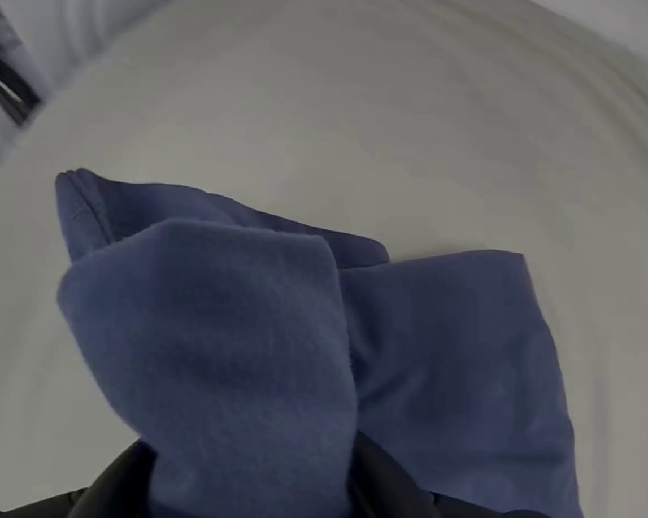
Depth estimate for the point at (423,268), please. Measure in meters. 0.166 meters
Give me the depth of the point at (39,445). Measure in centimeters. 11.7 centimeters
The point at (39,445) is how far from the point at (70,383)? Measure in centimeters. 5.0 centimeters
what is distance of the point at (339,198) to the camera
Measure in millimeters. 194 millimeters
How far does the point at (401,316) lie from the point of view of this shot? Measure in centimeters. 15.0 centimeters
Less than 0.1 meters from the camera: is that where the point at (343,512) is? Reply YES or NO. YES
